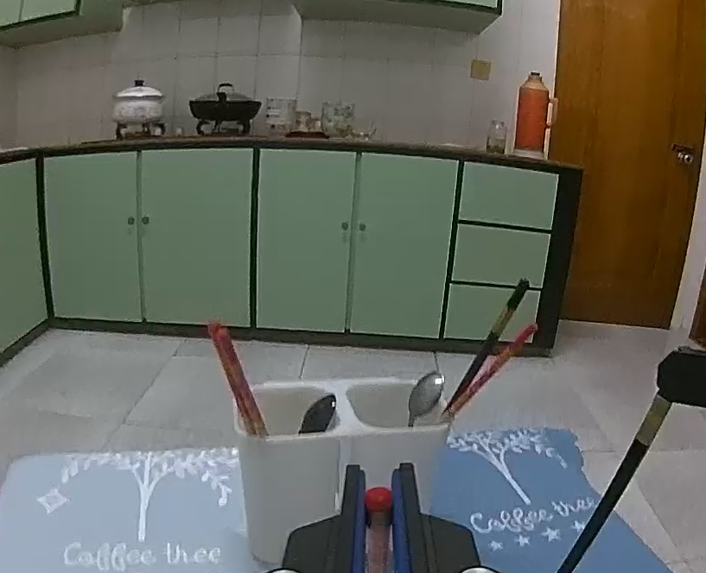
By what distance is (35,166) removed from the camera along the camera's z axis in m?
1.885

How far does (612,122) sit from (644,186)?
14.86 inches

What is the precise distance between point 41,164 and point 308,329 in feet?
4.403

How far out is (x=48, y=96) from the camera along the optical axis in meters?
2.333

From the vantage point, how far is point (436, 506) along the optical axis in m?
0.441

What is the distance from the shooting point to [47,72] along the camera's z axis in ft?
7.541

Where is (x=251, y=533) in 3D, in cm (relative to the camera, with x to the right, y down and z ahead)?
(-7.9, 18.4, 36.2)

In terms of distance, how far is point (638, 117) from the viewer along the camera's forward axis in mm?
2307

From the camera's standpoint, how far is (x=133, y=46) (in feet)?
7.454

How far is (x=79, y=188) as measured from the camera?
1932 millimetres

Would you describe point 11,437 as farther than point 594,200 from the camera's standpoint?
No

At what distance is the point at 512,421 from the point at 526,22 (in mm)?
1831

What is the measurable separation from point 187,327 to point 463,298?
3.659 feet

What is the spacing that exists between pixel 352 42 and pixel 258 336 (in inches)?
54.59

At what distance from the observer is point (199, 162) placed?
190.1 centimetres

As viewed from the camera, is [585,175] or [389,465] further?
[585,175]

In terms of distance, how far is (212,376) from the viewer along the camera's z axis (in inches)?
70.09

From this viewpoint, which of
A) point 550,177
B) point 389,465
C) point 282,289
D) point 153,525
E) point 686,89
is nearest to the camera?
point 389,465

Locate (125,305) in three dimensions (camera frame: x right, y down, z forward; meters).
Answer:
(-0.950, 0.061, 2.075)

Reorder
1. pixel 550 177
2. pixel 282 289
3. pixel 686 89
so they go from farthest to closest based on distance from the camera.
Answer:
pixel 686 89 > pixel 282 289 > pixel 550 177

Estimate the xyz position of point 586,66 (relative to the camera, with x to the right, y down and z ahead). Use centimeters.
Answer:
(111.1, -110.1, 224.9)

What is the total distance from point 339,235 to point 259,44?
1071mm

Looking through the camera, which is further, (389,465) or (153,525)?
(153,525)
